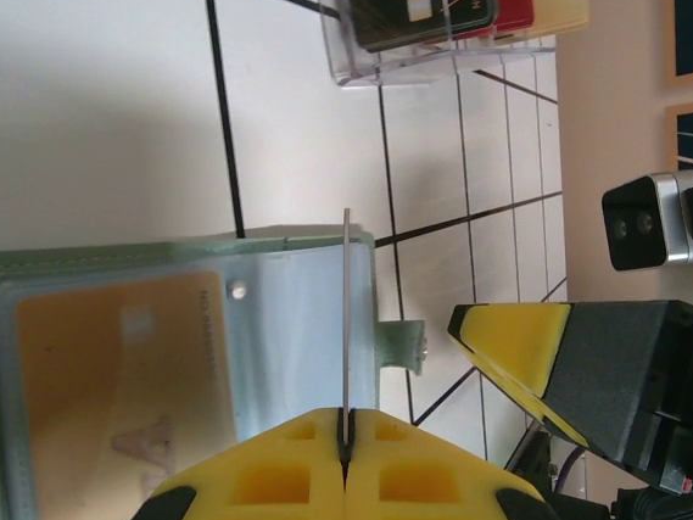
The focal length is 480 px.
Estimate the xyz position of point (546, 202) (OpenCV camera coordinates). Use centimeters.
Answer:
(20.4, -5.8, 49.4)

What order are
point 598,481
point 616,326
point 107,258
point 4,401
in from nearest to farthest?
point 4,401
point 107,258
point 616,326
point 598,481

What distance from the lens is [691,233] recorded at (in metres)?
0.202

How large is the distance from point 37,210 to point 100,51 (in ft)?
0.145

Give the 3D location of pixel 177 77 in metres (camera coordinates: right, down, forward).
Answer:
(-0.050, -0.053, 0.139)

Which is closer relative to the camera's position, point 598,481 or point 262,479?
point 262,479

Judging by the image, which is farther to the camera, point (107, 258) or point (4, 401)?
point (107, 258)

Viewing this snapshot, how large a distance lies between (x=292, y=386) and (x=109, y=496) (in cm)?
7.0

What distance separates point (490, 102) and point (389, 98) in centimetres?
15.3

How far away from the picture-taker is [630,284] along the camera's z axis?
0.573 m

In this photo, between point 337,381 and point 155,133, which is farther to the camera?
point 337,381

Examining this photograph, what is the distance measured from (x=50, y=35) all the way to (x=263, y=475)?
0.110 metres

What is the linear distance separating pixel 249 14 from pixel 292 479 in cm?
15.0

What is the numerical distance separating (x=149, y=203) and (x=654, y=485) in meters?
0.195

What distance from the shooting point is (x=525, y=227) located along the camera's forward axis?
1.413 ft

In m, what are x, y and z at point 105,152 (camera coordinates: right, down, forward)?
(-0.062, -0.027, 0.122)

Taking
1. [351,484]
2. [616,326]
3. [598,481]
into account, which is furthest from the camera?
[598,481]

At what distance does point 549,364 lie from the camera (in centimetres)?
17.3

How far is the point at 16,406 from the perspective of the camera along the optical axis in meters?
0.097

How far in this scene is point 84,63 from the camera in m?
0.117

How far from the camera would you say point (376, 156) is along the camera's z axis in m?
0.229

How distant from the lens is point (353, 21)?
19.9 centimetres

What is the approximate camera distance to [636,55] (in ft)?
1.744
